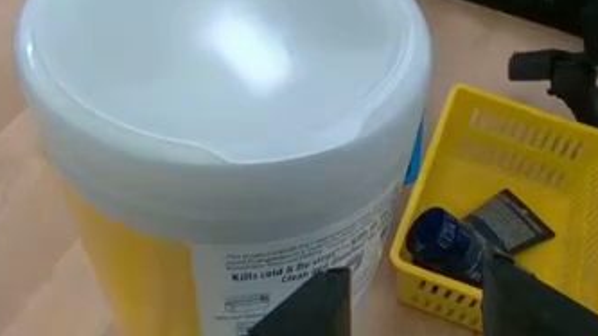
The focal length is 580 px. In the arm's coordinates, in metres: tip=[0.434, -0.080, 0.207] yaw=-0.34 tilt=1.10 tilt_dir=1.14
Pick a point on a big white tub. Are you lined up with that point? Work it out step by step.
Big white tub: at (228, 119)
Where the gripper would land if it went straight down: below the image
Offset right in the image ≈ -0.040 m
Offset up in the image ≈ 0.034 m
Image right, in the arm's axes = (cos(yaw), sin(yaw)) = (cos(-0.34), sin(-0.34)) = (0.943, -0.333)
Image up, in the arm's axes = (-sin(yaw), cos(yaw)) = (0.333, 0.943)
Move = offset right × image right + offset up × image up = -0.040 × (0.943, -0.333) + 0.034 × (0.333, 0.943) = (-0.026, 0.045) m
Goal = tip + move = (0.434, -0.080) + (-0.026, 0.045) = (0.408, -0.035) m
Length of the move = √((-0.026)² + 0.045²) = 0.052 m
Lined up (within 0.02 m)? 0.052 ≥ 0.02, so no
